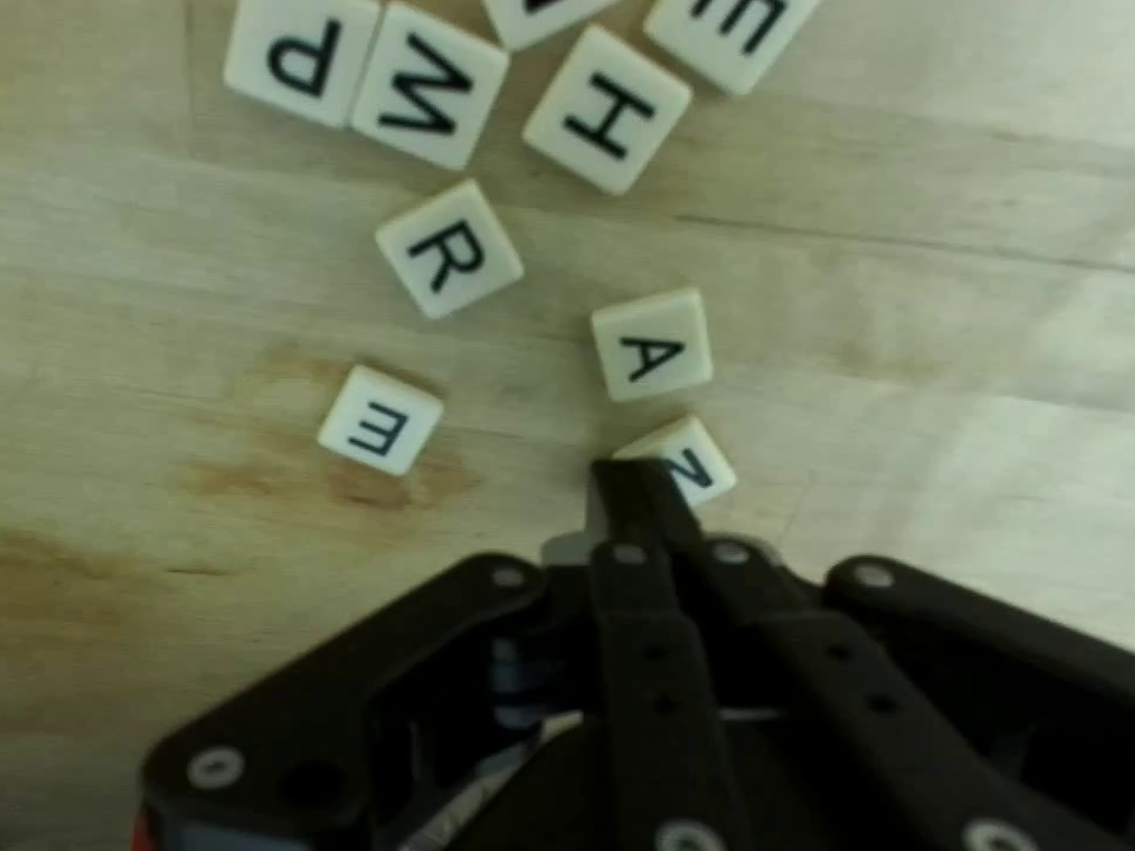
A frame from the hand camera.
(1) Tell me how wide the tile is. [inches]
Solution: 0.8
